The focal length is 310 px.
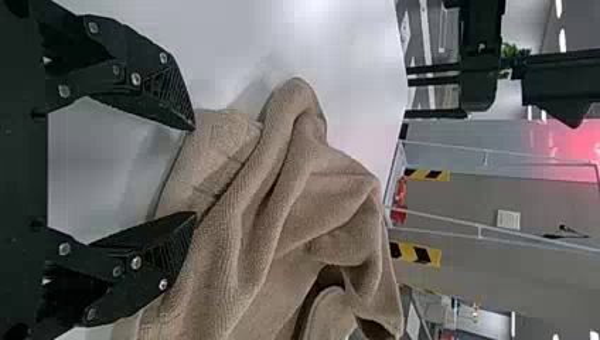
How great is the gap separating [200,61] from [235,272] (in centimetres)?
16.5

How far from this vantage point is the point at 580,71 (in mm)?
1581

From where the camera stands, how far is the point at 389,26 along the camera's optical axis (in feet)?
2.052

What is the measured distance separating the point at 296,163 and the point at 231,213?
0.073m

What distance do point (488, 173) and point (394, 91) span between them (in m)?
1.883

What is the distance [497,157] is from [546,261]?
27.98 inches

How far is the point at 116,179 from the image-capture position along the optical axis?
0.626 ft

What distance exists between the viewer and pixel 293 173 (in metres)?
0.264

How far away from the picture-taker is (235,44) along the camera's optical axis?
0.271m

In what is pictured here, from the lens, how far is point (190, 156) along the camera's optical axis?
22.3 centimetres

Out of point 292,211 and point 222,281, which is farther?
point 292,211

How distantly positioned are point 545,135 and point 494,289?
3.856ft

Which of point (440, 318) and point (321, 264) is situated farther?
point (440, 318)

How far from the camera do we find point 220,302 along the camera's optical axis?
216mm

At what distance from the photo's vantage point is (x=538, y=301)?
192.9cm

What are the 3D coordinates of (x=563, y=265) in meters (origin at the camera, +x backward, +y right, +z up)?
(-1.676, 1.427, -0.533)

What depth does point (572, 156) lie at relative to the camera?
6.805 ft

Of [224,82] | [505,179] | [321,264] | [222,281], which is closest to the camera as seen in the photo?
[222,281]

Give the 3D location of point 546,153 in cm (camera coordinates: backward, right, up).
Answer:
(-212.7, 169.3, 10.5)

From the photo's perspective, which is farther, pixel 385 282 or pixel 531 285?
pixel 531 285

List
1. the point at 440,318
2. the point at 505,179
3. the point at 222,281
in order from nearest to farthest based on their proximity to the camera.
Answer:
the point at 222,281
the point at 505,179
the point at 440,318

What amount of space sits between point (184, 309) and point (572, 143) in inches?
107.97

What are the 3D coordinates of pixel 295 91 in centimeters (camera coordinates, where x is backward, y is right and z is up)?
(-29.9, -0.9, 7.5)
